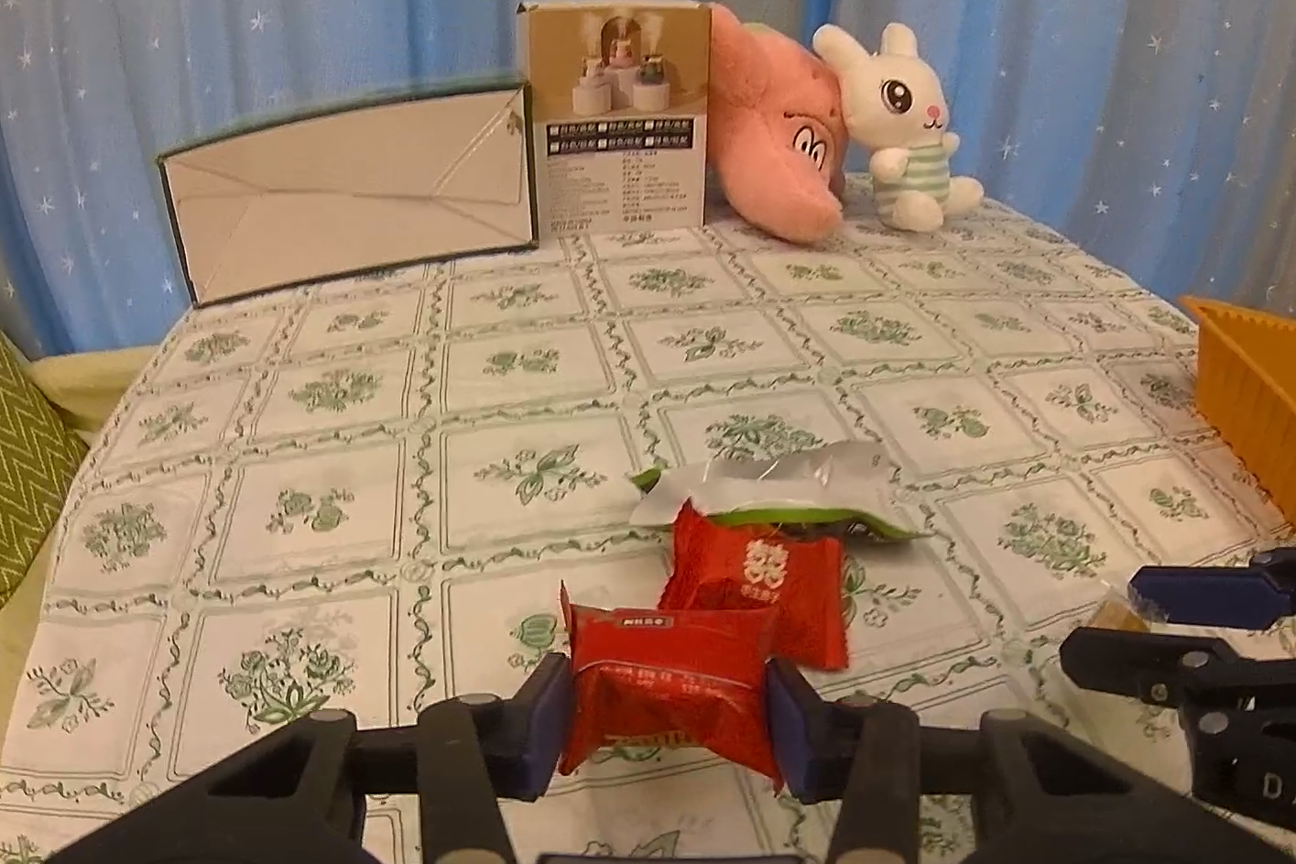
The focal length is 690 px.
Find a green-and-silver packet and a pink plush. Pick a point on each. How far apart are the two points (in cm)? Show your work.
Green-and-silver packet: pixel (772, 490), depth: about 24.7 cm
Pink plush: pixel (781, 156), depth: about 46.8 cm
Gap across the image: about 26.3 cm
Depth gap = 46.8 - 24.7 = 22.1 cm
Distance = sqrt(gap across the image^2 + depth gap^2) = sqrt(26.3^2 + 22.1^2) = 34.4 cm
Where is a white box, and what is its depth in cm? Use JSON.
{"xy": [351, 202], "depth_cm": 40.3}
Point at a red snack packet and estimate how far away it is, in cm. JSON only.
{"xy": [671, 724], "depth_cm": 13.9}
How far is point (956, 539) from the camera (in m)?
0.26
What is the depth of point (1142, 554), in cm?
25.3
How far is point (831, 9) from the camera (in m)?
0.58
